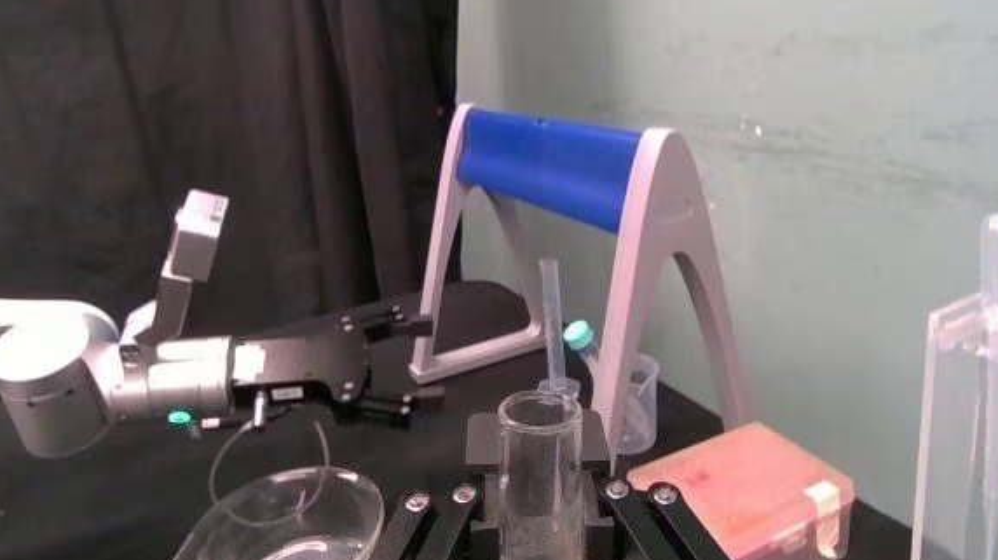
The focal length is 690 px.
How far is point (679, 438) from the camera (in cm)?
57.3
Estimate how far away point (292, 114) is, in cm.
121.3
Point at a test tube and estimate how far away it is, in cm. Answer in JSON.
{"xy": [559, 539], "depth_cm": 14.4}
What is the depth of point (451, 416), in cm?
63.7
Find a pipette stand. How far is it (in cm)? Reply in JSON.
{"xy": [623, 182], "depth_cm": 46.1}
